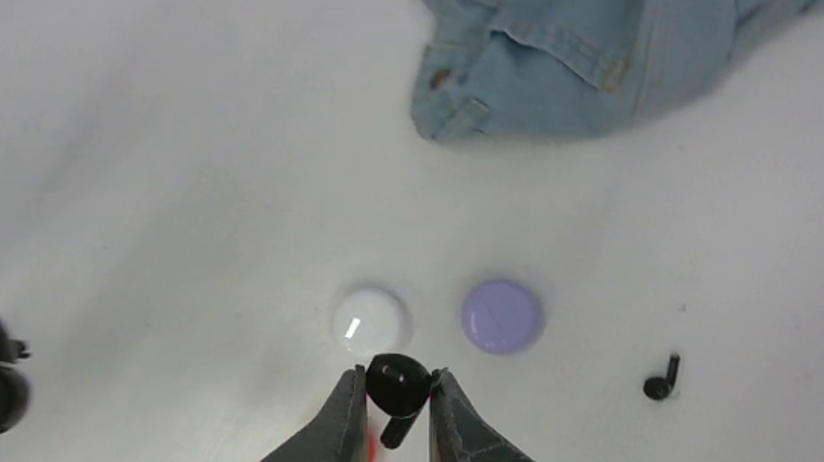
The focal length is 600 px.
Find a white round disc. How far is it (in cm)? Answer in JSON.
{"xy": [370, 327], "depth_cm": 40.6}
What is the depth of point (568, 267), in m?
0.395
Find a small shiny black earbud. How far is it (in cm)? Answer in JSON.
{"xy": [397, 380], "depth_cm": 13.5}
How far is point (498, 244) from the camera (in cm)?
40.2
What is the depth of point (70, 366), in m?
0.431
